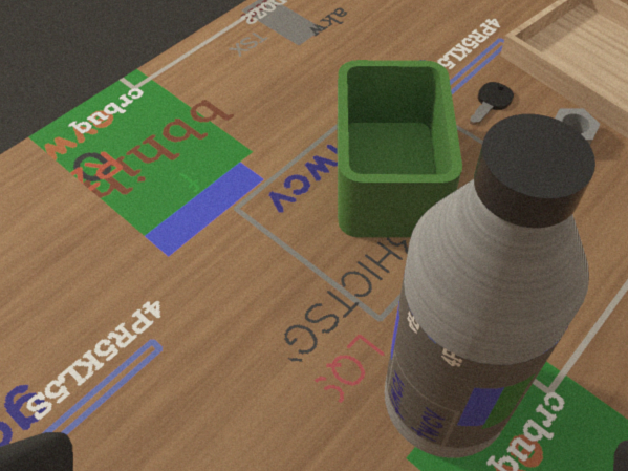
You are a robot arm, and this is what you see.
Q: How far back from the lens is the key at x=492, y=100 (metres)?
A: Approximately 0.423m.
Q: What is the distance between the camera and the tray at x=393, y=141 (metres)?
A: Approximately 0.404m.
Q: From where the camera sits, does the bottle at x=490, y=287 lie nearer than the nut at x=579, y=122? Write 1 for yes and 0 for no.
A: 1
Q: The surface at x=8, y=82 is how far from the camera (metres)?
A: Approximately 1.554m.
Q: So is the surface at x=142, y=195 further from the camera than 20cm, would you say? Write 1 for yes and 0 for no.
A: 1
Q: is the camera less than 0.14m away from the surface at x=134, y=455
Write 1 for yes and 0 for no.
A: 0
